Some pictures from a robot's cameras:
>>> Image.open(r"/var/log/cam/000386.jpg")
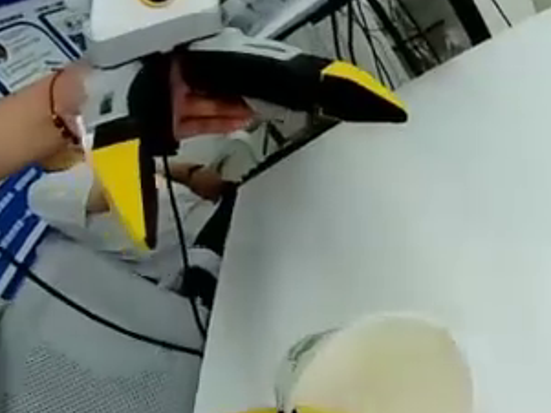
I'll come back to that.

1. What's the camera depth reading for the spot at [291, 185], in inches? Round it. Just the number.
17
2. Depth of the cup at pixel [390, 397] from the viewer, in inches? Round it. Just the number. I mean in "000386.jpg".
4
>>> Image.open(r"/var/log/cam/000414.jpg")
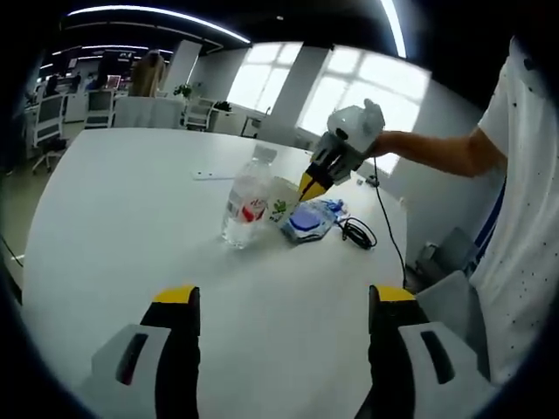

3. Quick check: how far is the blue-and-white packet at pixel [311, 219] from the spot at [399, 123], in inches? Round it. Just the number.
96
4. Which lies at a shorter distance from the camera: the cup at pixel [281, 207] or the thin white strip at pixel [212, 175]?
cup
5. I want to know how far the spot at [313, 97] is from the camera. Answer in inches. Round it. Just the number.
107
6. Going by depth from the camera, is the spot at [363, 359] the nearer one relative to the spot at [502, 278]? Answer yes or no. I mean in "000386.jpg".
yes
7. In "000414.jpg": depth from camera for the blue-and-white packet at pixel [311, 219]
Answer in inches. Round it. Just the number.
19
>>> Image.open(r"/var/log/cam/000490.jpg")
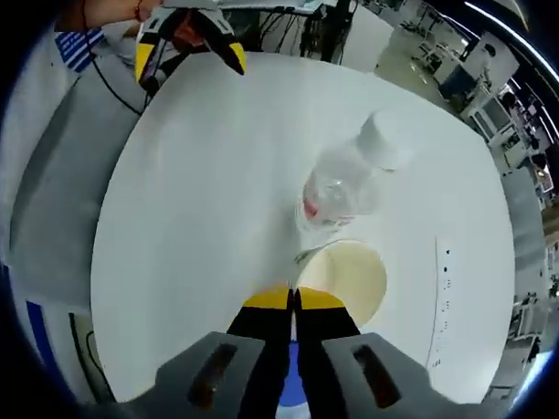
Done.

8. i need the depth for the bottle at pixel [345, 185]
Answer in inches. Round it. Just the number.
5
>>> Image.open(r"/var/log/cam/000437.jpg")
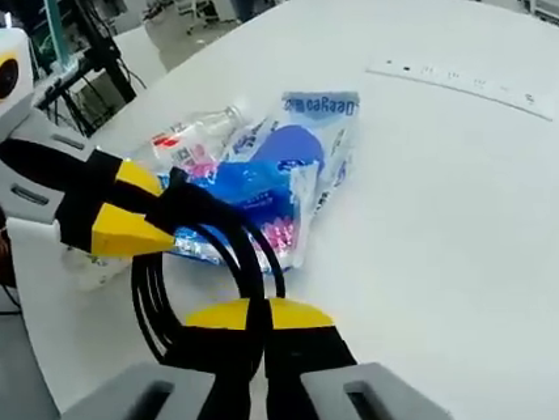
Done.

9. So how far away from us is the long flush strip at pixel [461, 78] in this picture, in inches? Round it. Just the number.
12
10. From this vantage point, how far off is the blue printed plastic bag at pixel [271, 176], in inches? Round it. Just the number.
9
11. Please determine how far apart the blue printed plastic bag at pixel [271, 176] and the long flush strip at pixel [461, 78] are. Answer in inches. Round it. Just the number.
12
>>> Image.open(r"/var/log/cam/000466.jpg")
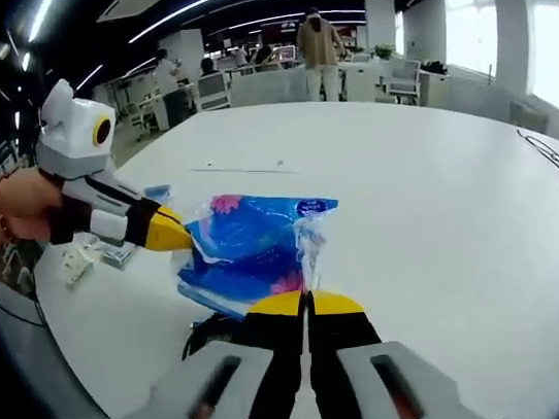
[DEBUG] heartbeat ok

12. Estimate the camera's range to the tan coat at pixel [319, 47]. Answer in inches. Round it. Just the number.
79
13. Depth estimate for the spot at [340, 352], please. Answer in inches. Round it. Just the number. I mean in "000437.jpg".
3
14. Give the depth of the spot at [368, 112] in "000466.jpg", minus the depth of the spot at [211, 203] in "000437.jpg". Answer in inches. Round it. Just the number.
22
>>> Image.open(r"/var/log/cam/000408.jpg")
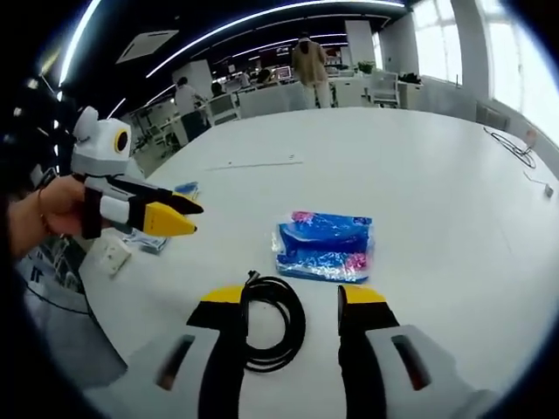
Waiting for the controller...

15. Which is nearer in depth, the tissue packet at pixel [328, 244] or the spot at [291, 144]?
tissue packet at pixel [328, 244]
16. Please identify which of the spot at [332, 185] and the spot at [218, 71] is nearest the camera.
spot at [332, 185]
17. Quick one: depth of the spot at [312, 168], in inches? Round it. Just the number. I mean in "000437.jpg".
9
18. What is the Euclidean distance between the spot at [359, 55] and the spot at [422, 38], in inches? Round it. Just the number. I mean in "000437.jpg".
6
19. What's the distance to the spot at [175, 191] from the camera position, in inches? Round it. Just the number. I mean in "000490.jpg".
9
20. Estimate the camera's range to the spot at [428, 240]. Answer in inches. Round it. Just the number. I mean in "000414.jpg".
74
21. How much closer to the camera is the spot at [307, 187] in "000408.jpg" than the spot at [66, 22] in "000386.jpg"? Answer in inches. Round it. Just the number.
76
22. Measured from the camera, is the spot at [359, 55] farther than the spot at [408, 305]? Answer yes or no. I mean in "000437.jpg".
yes
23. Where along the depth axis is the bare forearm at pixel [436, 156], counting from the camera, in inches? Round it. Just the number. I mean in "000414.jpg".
10
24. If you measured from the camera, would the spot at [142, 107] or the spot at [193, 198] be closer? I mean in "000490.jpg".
spot at [193, 198]
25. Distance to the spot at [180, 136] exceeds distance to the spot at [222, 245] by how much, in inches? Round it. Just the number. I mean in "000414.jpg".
17
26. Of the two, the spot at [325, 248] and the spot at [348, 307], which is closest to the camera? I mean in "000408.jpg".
spot at [348, 307]
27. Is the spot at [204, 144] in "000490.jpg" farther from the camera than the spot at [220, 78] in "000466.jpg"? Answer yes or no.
no
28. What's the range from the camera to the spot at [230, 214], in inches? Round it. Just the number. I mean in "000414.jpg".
11
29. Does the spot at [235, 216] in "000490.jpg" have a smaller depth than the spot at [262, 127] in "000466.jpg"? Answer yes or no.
yes
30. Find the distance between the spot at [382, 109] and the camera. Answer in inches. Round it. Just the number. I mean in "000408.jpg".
30
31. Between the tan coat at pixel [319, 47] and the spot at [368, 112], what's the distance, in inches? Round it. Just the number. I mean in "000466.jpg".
79
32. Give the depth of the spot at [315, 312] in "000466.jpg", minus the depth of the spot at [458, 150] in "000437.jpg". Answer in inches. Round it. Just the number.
-6
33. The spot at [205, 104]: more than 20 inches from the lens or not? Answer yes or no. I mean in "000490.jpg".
no
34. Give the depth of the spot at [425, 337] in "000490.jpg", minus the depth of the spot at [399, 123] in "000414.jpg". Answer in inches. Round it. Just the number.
-70
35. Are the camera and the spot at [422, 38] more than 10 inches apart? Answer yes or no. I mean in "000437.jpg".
yes
